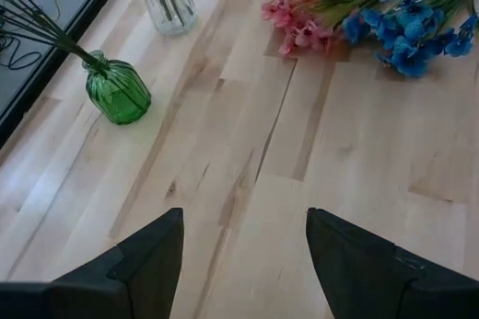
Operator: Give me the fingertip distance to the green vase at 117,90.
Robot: approx. 28.4 centimeters
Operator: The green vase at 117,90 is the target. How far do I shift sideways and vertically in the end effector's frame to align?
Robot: left: 12.7 centimeters / up: 2.3 centimeters
